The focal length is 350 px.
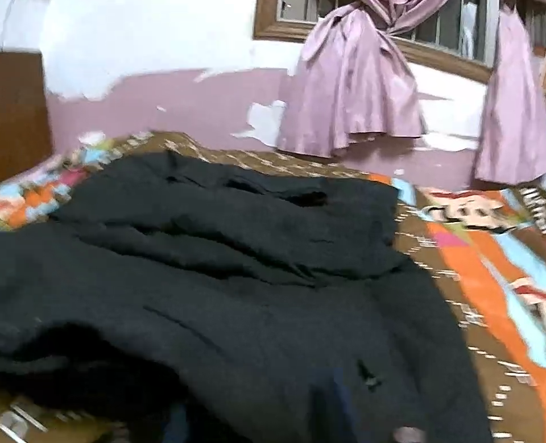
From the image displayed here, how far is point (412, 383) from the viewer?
0.211 metres

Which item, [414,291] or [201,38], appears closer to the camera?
[414,291]

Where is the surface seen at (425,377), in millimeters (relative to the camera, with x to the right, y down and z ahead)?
(111, 107, 215)

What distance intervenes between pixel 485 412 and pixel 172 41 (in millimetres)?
1365

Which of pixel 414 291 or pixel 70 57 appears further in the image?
pixel 70 57

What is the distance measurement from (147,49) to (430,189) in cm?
113.5

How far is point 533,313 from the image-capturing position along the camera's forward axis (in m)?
0.426

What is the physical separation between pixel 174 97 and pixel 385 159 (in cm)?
80.7

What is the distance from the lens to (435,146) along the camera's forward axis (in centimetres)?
119.7

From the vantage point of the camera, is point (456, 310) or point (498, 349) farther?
point (456, 310)

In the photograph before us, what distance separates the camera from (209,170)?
57.0cm

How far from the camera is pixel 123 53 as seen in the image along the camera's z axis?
3.834ft

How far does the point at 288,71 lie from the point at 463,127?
67.8 centimetres

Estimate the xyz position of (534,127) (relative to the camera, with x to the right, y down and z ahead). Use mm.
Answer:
(991, -410, 1037)

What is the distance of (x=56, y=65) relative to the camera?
1176 millimetres

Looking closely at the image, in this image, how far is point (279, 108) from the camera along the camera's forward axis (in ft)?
3.985

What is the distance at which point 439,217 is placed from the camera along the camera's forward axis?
92.2cm

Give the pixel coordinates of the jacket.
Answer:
(214, 284)
